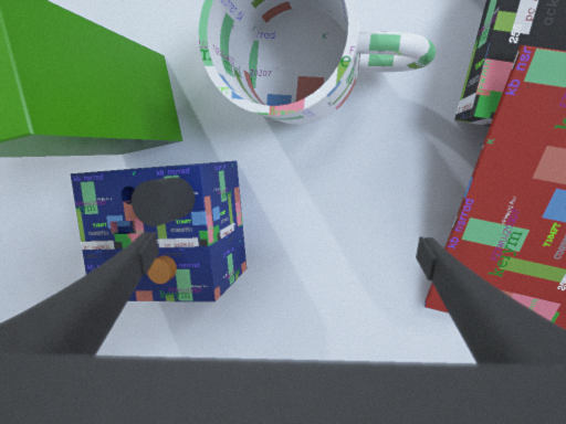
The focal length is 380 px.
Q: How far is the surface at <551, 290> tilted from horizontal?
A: About 17°
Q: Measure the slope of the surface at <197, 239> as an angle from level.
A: About 0°
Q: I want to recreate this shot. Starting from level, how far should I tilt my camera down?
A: About 75°
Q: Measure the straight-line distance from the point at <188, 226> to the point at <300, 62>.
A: About 12.3 centimetres
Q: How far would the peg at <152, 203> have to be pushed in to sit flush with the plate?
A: About 2.4 centimetres
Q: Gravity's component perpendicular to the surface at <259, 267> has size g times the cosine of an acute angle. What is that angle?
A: About 0°
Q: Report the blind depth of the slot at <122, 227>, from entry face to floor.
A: About 0.6 centimetres
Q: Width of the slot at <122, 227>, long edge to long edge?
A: About 0.8 centimetres
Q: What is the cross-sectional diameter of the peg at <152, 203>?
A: About 2.2 centimetres
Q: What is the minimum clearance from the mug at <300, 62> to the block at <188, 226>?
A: About 3.7 centimetres
